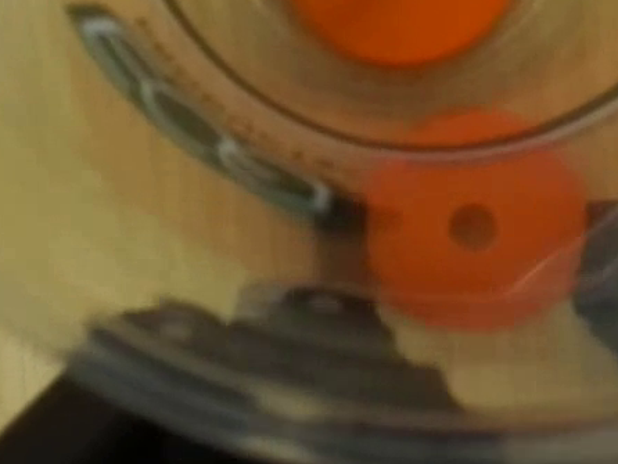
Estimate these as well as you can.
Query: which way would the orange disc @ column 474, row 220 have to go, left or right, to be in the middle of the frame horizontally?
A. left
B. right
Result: A.
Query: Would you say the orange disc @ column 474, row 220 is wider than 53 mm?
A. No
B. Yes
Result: A.
